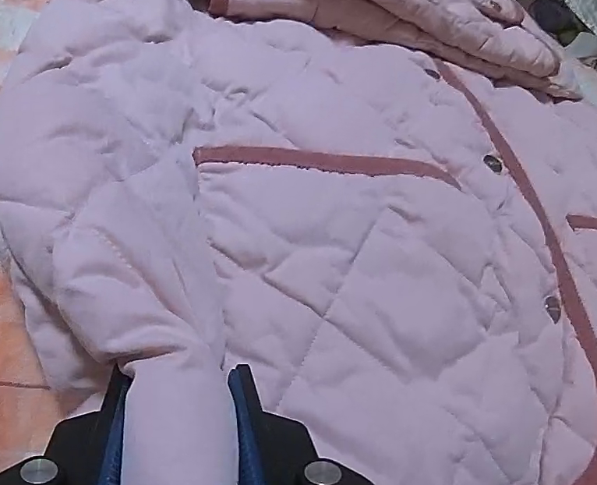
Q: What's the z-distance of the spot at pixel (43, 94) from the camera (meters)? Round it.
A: 0.17 m.
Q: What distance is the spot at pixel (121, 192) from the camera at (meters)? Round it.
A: 0.15 m.
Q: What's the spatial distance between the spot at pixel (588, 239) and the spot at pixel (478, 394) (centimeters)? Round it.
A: 18 cm.
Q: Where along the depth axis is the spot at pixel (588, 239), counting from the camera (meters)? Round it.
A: 0.28 m.
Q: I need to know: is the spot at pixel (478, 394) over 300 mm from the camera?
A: No.
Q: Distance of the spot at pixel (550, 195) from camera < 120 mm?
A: No.
